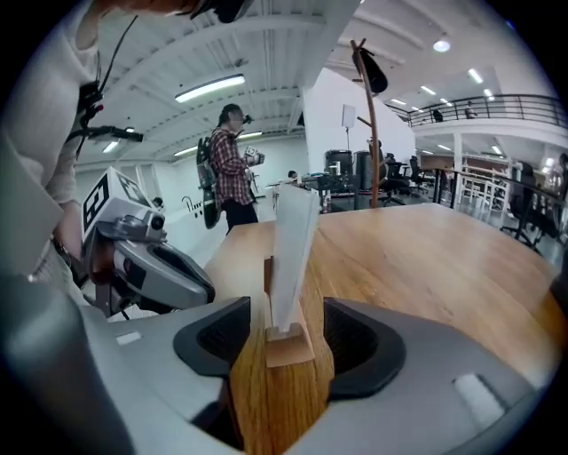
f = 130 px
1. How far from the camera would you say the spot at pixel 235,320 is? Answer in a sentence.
From the lens, the spot at pixel 235,320 is about 0.080 m away.
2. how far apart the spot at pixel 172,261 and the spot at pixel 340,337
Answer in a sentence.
From the spot at pixel 172,261 to the spot at pixel 340,337 it is 0.195 m.
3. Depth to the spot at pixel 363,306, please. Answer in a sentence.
Measured from the camera, the spot at pixel 363,306 is 0.081 m away.
